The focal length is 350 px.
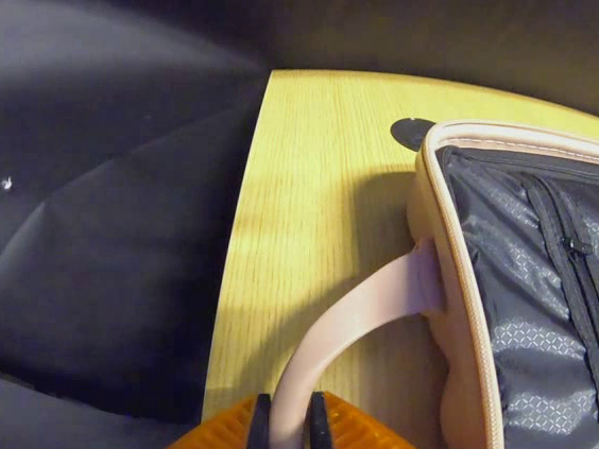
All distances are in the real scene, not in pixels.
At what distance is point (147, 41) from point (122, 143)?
116mm

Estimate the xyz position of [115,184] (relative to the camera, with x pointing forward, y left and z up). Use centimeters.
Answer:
(29.8, 17.7, 4.8)

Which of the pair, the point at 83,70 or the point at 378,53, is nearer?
the point at 83,70

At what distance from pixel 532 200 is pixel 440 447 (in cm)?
14.9

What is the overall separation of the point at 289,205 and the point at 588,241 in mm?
180

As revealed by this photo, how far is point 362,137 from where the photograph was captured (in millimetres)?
245

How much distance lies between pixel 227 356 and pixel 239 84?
0.26 m

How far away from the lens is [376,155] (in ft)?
0.77

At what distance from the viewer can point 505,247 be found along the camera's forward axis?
0.14 m

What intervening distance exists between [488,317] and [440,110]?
0.735 feet

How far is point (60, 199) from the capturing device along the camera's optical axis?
28.6 cm

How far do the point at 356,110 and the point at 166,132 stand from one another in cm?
17.5

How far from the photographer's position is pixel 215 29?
231mm

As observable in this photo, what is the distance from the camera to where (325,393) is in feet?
0.40

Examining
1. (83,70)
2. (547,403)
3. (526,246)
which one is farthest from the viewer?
(83,70)

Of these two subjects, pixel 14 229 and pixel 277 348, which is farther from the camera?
pixel 14 229

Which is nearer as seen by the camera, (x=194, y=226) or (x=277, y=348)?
(x=277, y=348)

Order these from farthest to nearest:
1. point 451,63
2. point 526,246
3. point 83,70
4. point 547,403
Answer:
point 451,63, point 83,70, point 526,246, point 547,403

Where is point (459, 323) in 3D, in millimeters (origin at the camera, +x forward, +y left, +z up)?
(113, -60, -40)

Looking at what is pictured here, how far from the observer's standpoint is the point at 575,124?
285mm

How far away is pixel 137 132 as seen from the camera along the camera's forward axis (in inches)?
11.29

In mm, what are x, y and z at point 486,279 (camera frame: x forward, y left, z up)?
(128, -79, -25)

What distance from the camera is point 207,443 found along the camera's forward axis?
8.6 centimetres
